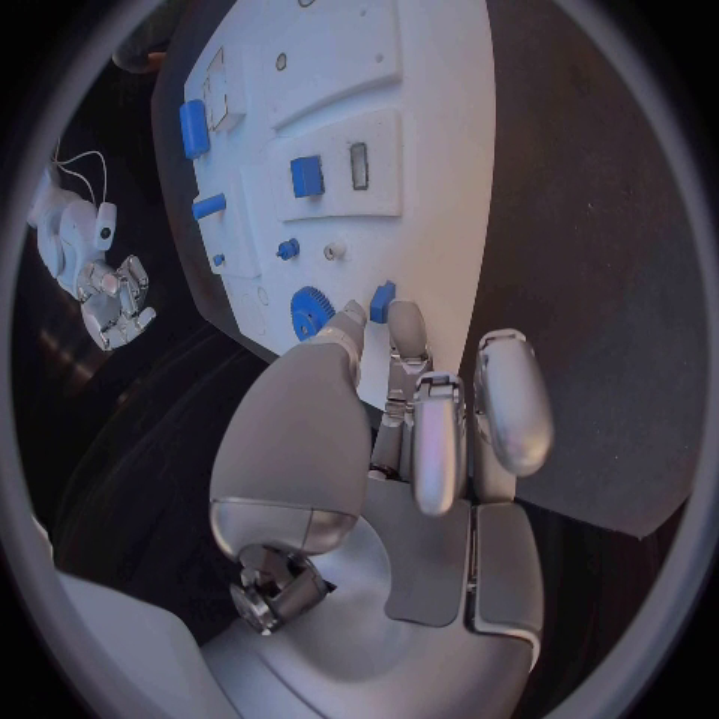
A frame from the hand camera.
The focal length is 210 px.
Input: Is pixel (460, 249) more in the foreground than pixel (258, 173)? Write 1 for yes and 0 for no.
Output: 1
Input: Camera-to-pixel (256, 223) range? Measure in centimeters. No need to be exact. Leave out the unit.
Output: 19
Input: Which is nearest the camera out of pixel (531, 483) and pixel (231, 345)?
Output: pixel (531, 483)
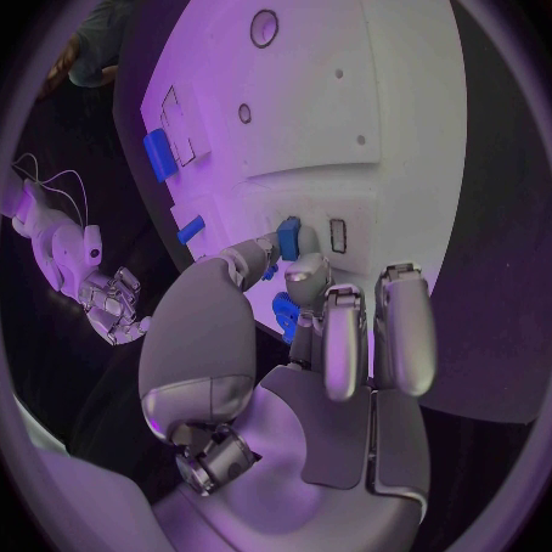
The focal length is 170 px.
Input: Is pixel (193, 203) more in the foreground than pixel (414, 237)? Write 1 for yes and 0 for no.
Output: 0
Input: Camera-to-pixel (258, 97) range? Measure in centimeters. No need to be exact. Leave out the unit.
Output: 9
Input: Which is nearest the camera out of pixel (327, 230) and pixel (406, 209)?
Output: pixel (406, 209)
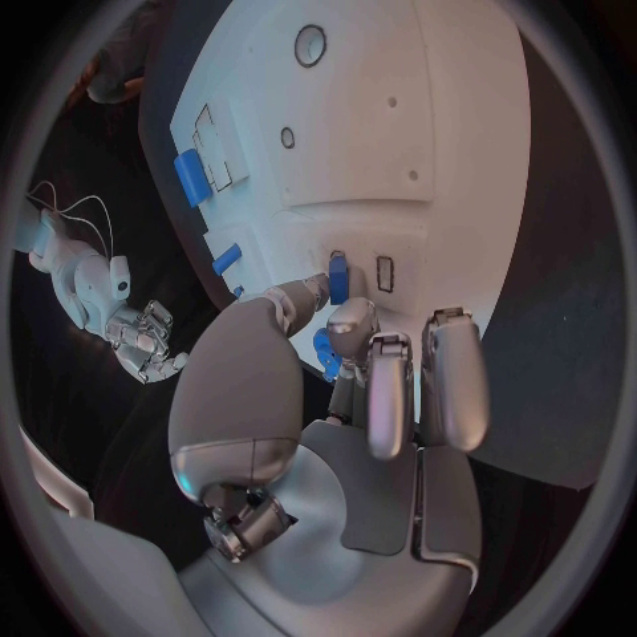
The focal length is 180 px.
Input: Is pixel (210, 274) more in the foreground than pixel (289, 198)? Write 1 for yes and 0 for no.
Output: 0
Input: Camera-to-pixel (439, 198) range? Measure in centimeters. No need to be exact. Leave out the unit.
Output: 8
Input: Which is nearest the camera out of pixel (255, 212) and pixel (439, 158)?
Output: pixel (439, 158)
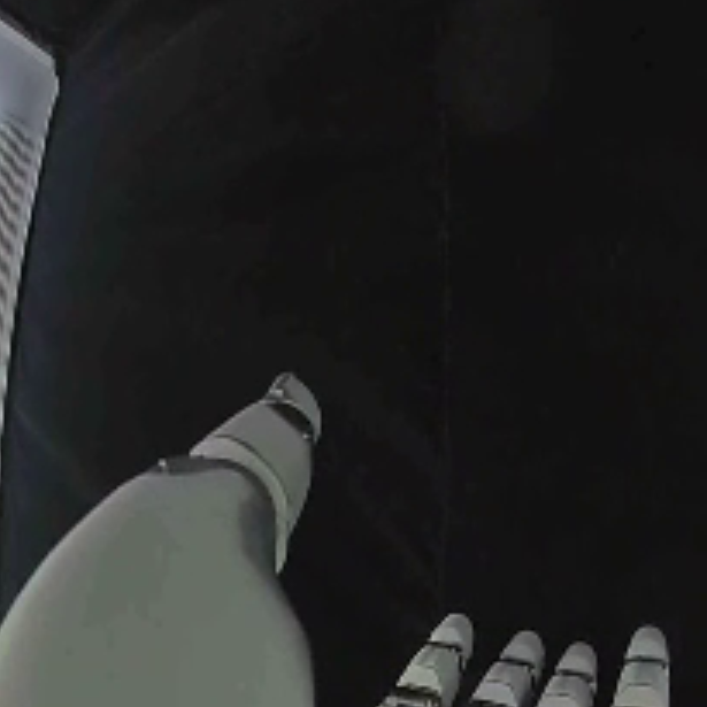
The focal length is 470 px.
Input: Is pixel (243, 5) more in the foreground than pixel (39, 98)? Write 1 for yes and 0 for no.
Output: 1
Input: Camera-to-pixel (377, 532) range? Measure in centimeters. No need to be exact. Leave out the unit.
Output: 53
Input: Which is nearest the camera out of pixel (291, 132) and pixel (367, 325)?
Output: pixel (367, 325)
